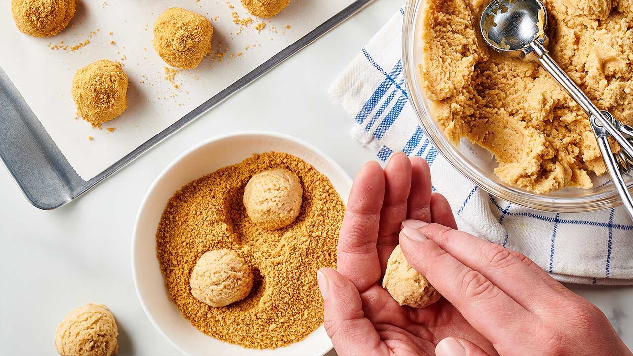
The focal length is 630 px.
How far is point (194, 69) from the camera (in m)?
0.393
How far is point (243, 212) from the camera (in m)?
0.394
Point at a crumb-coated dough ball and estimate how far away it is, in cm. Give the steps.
Pixel: (100, 91)
Edge pixels: (93, 123), (106, 60)
Span in pixels = √((106 - 93)² + (123 - 60)²) = 64 px
Real span ≈ 4.0 cm
Distance = focal length × real span / span in pixels = 630 × 4.0 / 64 = 39.4 cm
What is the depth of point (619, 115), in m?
0.316
